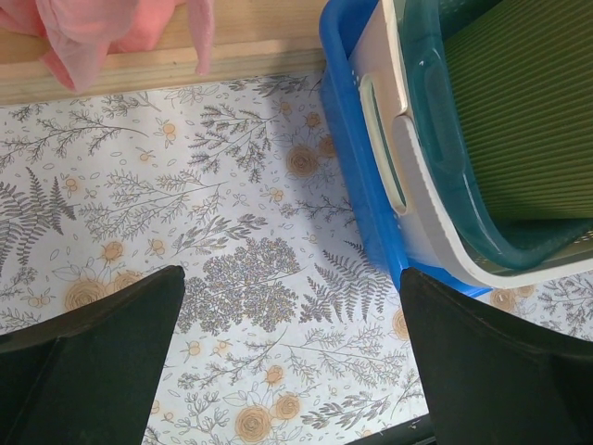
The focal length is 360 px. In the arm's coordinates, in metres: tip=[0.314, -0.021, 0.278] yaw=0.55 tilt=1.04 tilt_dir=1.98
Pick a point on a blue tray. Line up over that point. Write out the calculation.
Blue tray: at (345, 18)
Where the gripper would land: (238, 278)
Error right in the image ≈ 0.078 m
Error up in the image ≈ 0.237 m
Image right, in the arm's axes = (cos(yaw), sin(yaw)) = (cos(0.55), sin(0.55)) = (0.853, 0.523)
Image up, in the arm's axes = (-sin(yaw), cos(yaw)) = (-0.523, 0.853)
Move = error right × image right + error up × image up = 0.078 × (0.853, 0.523) + 0.237 × (-0.523, 0.853) = (-0.057, 0.243) m
Goal = tip + move = (0.314, -0.021) + (-0.057, 0.243) = (0.257, 0.222) m
Length of the move = √((-0.057)² + 0.243²) = 0.250 m
Already lined up (within 0.02 m)? 0.250 ≥ 0.02, so no
